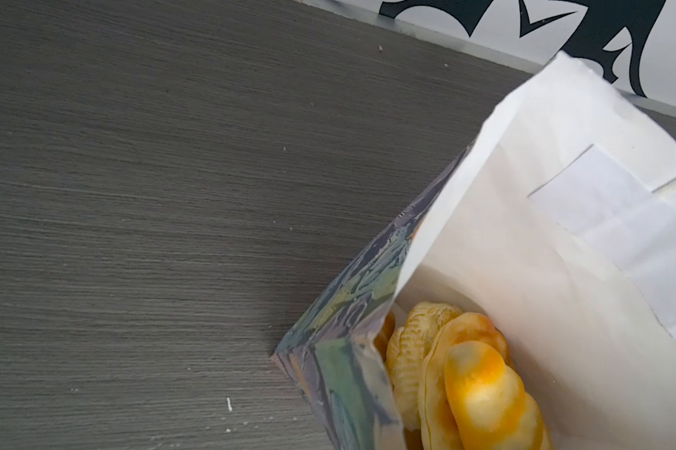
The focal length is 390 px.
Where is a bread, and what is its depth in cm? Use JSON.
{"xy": [505, 435], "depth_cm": 19.8}
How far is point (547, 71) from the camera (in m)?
0.110
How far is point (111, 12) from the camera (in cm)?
32.6
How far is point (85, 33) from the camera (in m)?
0.315
